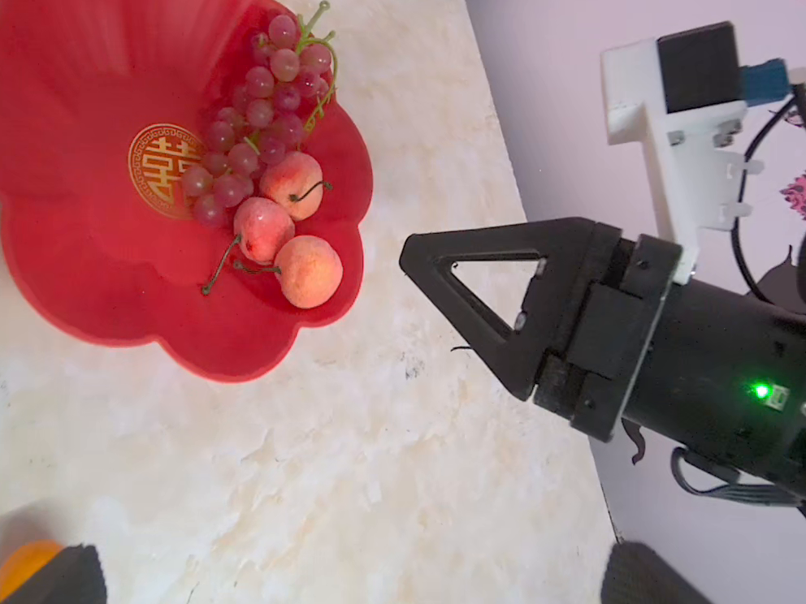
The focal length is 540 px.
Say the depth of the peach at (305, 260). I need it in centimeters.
It's roughly 32.5cm from the lens.
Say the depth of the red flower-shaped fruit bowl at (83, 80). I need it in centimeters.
It's roughly 31.7cm from the lens.
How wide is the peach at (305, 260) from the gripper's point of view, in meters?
My estimate is 0.038m.
